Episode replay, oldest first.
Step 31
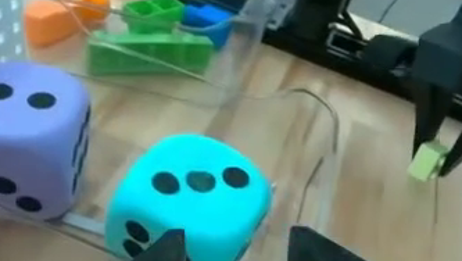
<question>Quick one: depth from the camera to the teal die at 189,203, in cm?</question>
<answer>24.8</answer>
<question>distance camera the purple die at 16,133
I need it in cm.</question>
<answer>25.3</answer>
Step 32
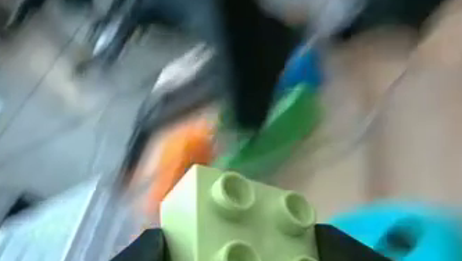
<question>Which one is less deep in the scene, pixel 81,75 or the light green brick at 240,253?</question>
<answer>light green brick at 240,253</answer>
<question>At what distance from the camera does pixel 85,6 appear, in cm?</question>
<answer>453.4</answer>
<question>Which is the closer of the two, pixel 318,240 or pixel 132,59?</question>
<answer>pixel 318,240</answer>
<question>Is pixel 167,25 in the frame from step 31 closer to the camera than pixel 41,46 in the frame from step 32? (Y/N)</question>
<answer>Y</answer>
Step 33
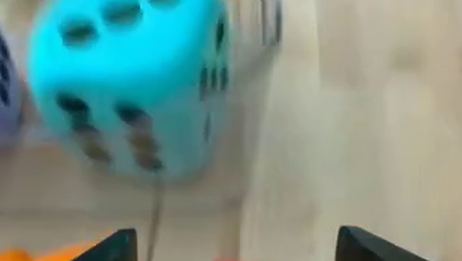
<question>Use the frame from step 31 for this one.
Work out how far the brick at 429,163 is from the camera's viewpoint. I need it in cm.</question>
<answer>41.9</answer>
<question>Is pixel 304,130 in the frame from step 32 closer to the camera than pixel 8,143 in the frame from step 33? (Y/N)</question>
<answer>N</answer>
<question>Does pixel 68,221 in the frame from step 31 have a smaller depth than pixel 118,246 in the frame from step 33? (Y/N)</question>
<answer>N</answer>
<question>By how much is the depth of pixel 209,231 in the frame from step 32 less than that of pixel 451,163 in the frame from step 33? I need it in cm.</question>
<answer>15.9</answer>
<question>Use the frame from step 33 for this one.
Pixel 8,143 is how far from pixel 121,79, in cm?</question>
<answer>12.1</answer>
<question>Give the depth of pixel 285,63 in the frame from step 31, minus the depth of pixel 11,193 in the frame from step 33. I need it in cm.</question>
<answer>30.3</answer>
